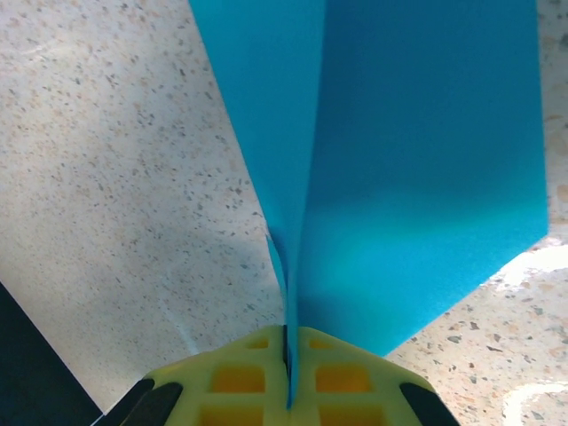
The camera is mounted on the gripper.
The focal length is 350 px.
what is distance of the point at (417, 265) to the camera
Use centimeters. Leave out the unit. 11.0
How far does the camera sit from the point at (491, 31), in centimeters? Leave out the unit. 7.6
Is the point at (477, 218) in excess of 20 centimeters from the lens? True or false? false
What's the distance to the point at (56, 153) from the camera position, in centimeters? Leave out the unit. 22.2
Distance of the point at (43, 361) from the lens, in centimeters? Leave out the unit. 56.1
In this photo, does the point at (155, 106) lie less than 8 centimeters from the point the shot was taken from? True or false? false
